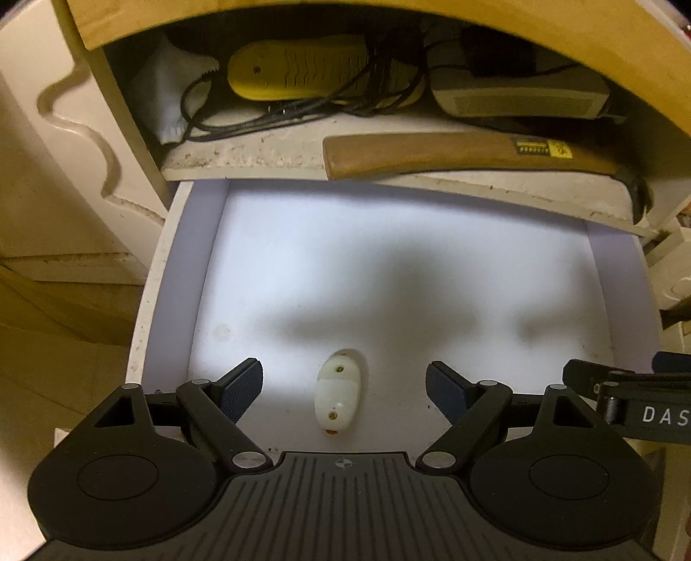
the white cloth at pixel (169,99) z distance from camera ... 174 mm.
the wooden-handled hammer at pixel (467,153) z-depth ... 184 mm.
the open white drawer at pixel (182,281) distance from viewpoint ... 213 mm.
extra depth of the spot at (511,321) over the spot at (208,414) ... 174 mm.
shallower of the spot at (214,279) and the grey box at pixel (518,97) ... The grey box at pixel (518,97).
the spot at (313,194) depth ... 292 mm.
